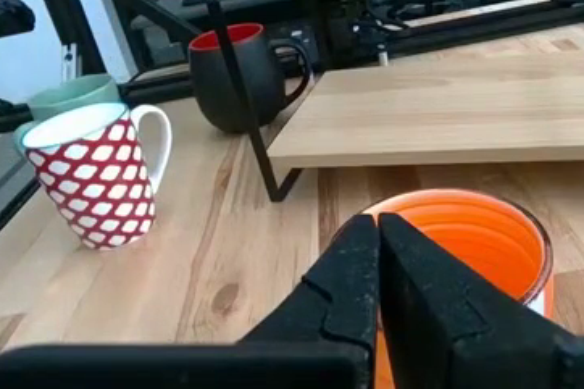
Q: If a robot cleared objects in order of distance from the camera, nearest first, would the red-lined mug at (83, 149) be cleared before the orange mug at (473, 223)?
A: no
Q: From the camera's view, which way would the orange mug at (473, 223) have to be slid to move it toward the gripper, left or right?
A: left
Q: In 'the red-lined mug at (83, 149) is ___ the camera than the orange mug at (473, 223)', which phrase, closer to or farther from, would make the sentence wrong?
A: closer to
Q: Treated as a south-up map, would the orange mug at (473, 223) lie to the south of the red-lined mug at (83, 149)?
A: no
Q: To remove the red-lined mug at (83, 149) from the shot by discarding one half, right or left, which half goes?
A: left
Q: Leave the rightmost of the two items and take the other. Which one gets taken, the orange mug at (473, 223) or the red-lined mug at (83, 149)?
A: the red-lined mug
